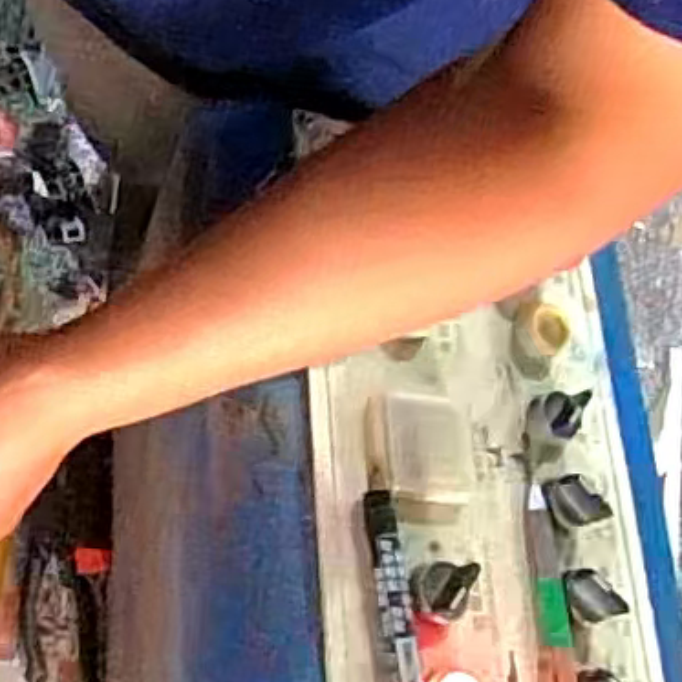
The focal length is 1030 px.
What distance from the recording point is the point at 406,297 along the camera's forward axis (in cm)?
37.2

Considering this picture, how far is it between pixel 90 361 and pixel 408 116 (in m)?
0.154

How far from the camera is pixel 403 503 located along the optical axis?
476 millimetres

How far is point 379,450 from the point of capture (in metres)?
0.486

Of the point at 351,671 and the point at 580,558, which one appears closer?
the point at 351,671

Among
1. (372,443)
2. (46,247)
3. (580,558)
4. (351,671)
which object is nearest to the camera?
(351,671)

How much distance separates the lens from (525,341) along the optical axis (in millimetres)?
565

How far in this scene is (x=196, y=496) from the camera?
46.8cm

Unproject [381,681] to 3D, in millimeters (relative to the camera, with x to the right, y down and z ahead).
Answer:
(17, 147, 444)

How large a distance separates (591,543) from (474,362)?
0.377 ft

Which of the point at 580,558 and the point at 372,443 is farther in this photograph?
the point at 580,558

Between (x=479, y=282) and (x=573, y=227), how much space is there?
0.124ft

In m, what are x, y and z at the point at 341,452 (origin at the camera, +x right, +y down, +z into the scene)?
(0.000, 0.052, 0.479)

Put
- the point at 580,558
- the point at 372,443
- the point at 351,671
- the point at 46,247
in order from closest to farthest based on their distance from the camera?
the point at 351,671 → the point at 372,443 → the point at 580,558 → the point at 46,247

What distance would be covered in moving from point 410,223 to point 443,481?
178 millimetres

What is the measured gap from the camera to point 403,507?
1.560ft

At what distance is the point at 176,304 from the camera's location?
39.4 centimetres

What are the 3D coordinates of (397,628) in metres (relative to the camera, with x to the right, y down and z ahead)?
(0.025, 0.125, 0.448)

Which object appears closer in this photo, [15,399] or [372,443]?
[15,399]

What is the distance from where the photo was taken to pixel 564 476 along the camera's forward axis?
534 millimetres

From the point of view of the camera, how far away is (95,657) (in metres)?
0.797

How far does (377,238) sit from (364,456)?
147 millimetres

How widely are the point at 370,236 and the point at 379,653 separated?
0.191 metres
